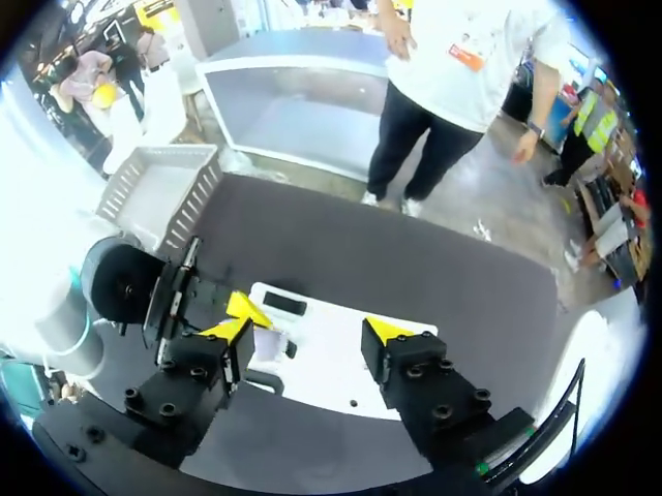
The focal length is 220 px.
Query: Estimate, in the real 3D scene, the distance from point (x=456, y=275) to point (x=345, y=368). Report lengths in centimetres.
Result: 23.1 cm
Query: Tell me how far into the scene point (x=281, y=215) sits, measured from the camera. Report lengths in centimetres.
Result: 37.2 cm
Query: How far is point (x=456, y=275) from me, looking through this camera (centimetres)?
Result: 31.0 cm
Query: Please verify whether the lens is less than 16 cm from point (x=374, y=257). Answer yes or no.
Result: No
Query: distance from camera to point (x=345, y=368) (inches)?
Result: 10.6 in
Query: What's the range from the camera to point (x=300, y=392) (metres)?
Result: 0.261 m
